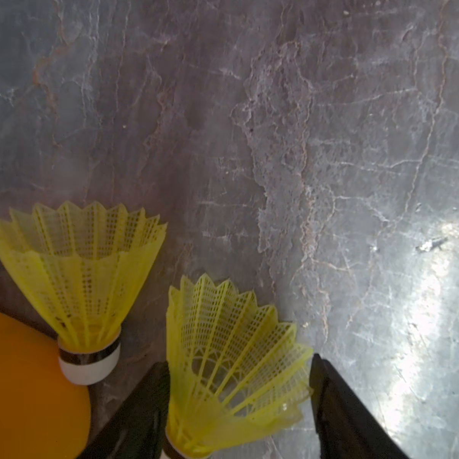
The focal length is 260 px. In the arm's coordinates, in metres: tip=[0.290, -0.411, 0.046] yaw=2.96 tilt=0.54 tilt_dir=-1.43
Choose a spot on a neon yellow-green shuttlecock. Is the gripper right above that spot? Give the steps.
Neon yellow-green shuttlecock: at (237, 360)
Going straight down, the gripper lands at: (252, 344)
Offset right in the picture ≈ -0.006 m
Offset up in the picture ≈ -0.006 m
Picture right, in the arm's axes = (cos(yaw), sin(yaw)) = (cos(2.96), sin(2.96)) = (-0.984, 0.181)
Picture up, in the arm's axes = (-sin(yaw), cos(yaw)) = (-0.181, -0.984)
Move = offset right · picture right + offset up · picture up = -0.006 · (-0.984, 0.181) + (-0.006) · (-0.181, -0.984) = (0.007, 0.005) m
New position = tip + move = (0.290, -0.411) + (0.007, 0.005) = (0.297, -0.406) m
Length of the move = √(0.007² + 0.005²) = 0.009 m
Lined up (within 0.02 m)? 0.009 < 0.02, so yes
